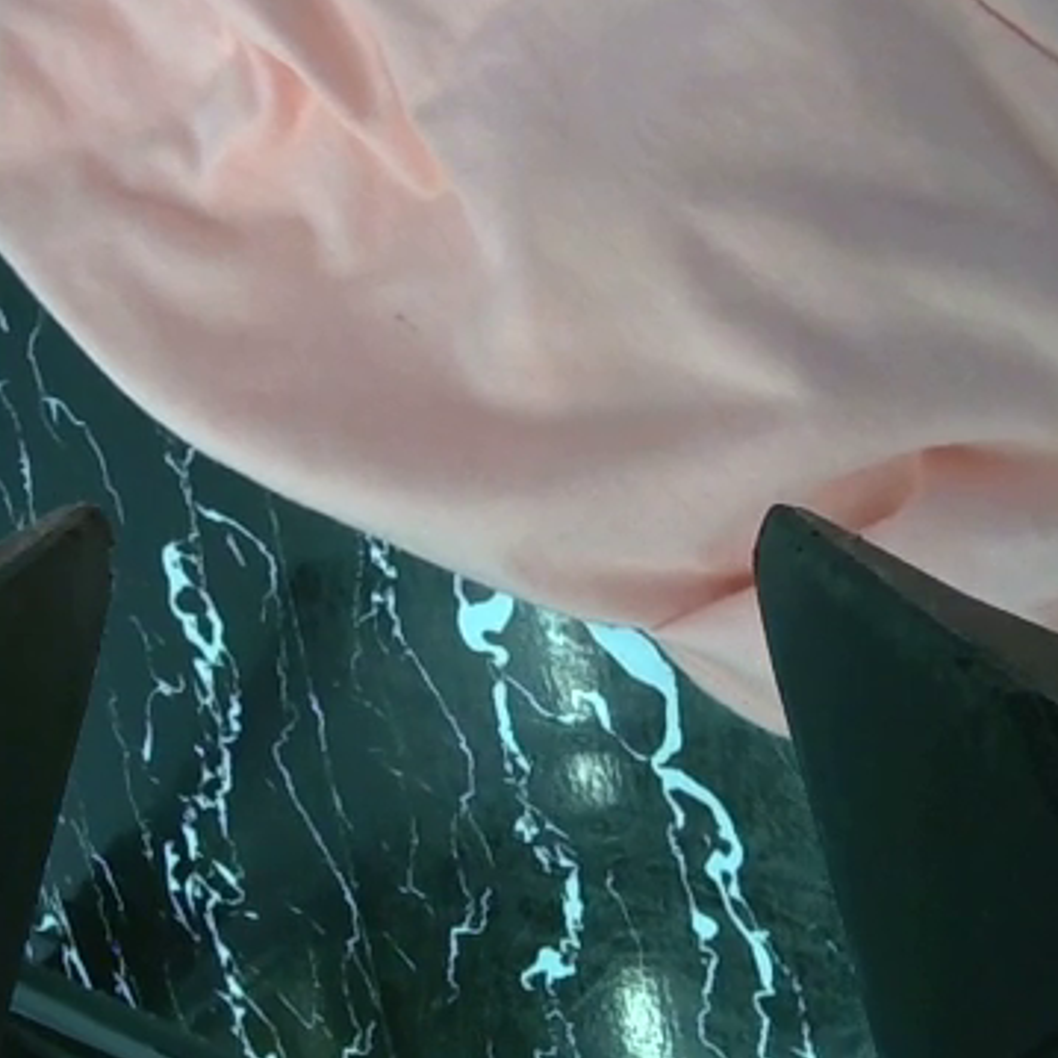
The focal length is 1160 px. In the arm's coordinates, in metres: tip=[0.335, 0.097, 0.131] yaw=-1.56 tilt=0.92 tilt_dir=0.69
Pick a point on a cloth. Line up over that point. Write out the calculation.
Cloth: pixel (590, 116)
Where the gripper would land: (709, 426)
Error right in the image ~ -0.033 m
Error up in the image ~ 0.055 m
Image right, in the arm's axes = (cos(yaw), sin(yaw)) = (cos(-1.56), sin(-1.56)) = (0.011, -1.000)
Image up, in the arm's axes = (-sin(yaw), cos(yaw)) = (1.000, 0.011)
Move = error right * image right + error up * image up = -0.033 * (0.011, -1.000) + 0.055 * (1.000, 0.011) = (0.055, 0.034) m
Target = tip + move = (0.335, 0.097) + (0.055, 0.034) = (0.390, 0.131) m
Length of the move = sqrt(0.055**2 + 0.034**2) = 0.065 m
Lined up already (within 0.02 m)? 0.065 >= 0.02, so no
